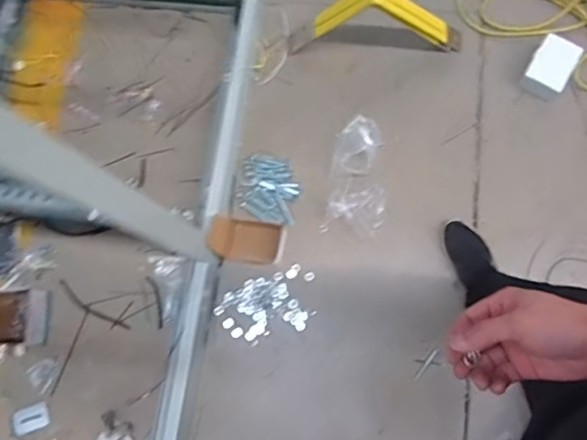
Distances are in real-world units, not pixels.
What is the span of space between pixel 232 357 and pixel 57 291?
1.483ft

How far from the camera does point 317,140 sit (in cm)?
140.3

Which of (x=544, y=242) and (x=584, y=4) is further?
(x=584, y=4)

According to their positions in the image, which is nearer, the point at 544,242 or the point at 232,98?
the point at 544,242

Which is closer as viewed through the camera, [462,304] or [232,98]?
[462,304]

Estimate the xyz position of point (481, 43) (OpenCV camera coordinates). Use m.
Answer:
(0.513, -0.484, 1.419)

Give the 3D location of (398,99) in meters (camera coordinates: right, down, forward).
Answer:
(0.283, -0.325, 1.421)

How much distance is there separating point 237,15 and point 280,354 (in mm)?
878

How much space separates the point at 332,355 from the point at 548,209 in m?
0.645

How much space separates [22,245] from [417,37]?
1113mm

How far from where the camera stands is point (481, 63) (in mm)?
1407

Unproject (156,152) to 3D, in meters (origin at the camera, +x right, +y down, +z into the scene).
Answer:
(-0.353, -0.176, 1.443)

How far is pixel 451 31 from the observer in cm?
139.6

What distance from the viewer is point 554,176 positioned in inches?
51.84

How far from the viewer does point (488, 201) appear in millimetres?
1315

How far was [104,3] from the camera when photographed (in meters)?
1.614

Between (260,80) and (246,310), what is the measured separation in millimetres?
602

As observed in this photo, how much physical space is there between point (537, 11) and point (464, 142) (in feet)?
1.530

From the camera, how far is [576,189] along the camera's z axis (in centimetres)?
130.4

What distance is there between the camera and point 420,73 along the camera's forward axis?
1432 mm

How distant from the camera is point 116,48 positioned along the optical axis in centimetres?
154.8
